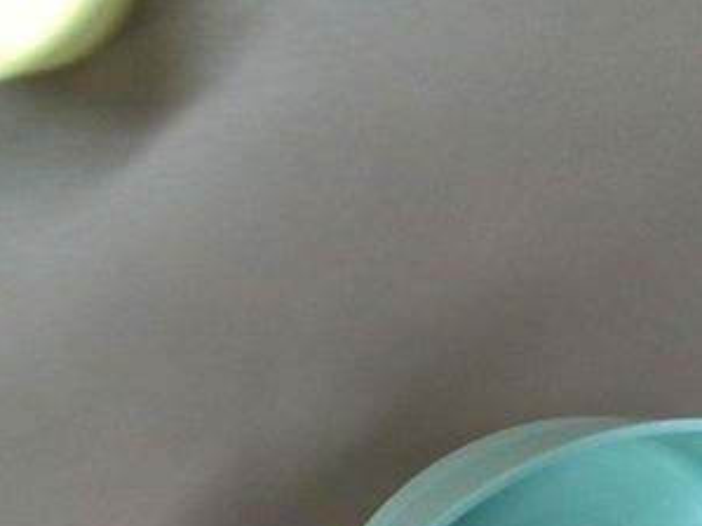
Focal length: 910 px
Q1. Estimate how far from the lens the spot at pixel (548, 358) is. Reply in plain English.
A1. The camera sees the spot at pixel (548, 358) at a depth of 24.9 cm.

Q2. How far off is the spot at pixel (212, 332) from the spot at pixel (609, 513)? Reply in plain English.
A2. The 3D distance between the spot at pixel (609, 513) and the spot at pixel (212, 332) comes to 11.3 cm.

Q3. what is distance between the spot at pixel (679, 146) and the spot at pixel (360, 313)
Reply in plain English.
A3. The real-world distance between the spot at pixel (679, 146) and the spot at pixel (360, 313) is approximately 9.5 cm.

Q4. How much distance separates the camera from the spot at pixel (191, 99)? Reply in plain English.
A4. From the viewpoint of this photo, the spot at pixel (191, 99) is 23.2 cm away.

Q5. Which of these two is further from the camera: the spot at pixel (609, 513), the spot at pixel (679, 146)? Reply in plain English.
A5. Out of the spot at pixel (609, 513) and the spot at pixel (679, 146), the one further from the camera is the spot at pixel (679, 146).

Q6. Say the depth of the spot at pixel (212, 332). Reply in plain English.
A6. By my estimate, the spot at pixel (212, 332) is 23.9 cm from the camera.

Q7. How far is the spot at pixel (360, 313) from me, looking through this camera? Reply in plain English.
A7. Looking through the camera, the spot at pixel (360, 313) is about 24.2 cm away.

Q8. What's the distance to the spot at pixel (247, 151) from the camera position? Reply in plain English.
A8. Relative to the camera, the spot at pixel (247, 151) sits at a depth of 23.5 cm.

